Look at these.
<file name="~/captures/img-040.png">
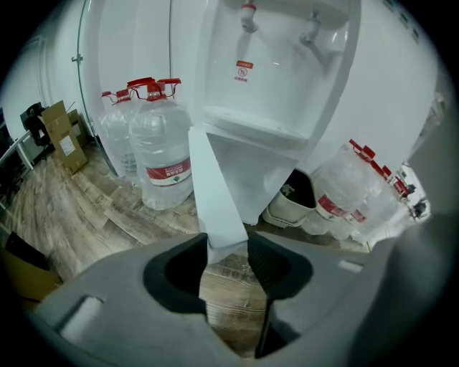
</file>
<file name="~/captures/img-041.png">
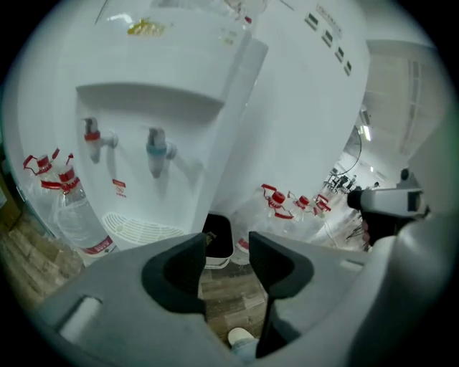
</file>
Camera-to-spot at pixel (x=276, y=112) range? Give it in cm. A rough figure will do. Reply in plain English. Estimated at 39 cm.
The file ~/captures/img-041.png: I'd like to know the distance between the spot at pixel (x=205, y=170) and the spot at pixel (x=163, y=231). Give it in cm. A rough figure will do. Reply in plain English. About 20 cm apart.
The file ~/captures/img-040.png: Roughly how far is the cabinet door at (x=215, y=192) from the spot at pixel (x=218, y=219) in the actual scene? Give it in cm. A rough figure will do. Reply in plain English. Around 3 cm, point to point.
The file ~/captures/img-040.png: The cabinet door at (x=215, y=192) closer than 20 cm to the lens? Yes.
